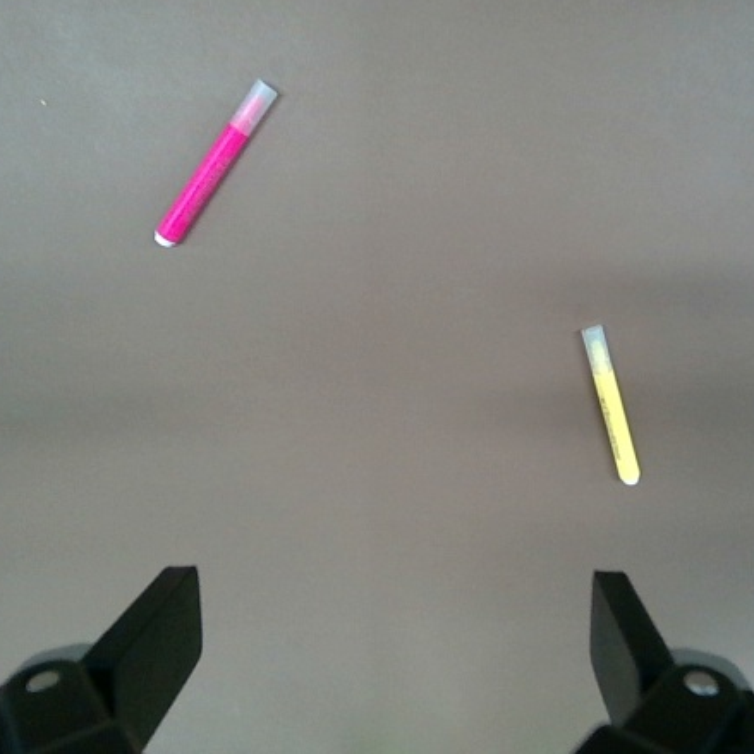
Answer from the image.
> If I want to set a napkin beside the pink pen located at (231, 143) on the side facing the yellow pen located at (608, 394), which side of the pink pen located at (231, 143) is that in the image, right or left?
Right
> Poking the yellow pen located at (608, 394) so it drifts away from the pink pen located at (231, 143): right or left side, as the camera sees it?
Left
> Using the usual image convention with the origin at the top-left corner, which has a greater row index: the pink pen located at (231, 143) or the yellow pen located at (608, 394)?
The yellow pen
